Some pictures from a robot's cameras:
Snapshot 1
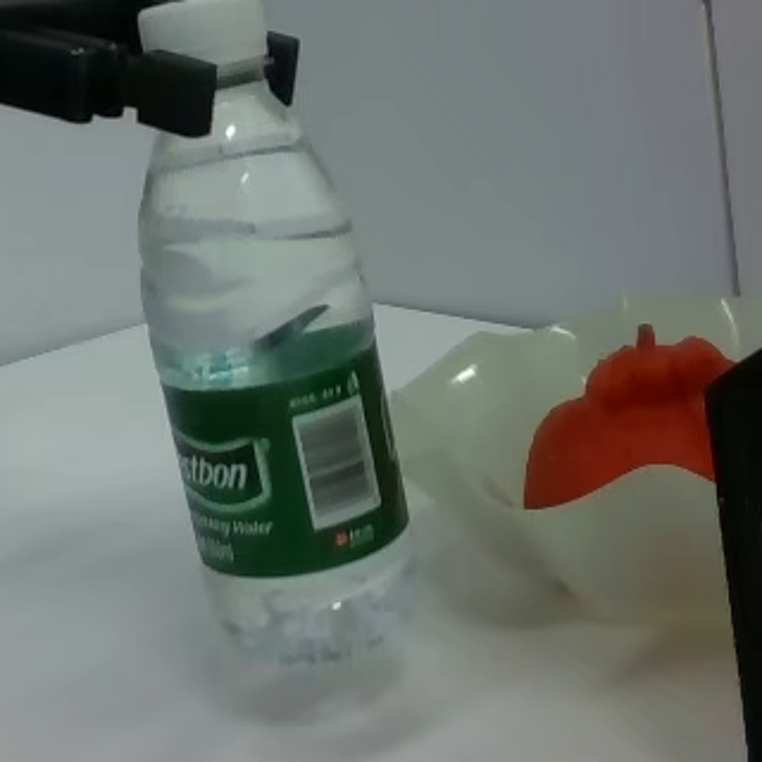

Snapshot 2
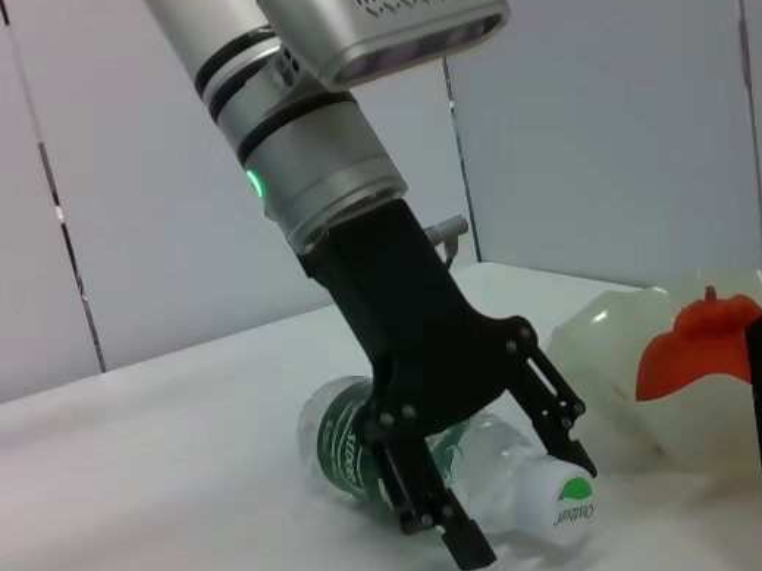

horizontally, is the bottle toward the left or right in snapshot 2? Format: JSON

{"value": "right"}

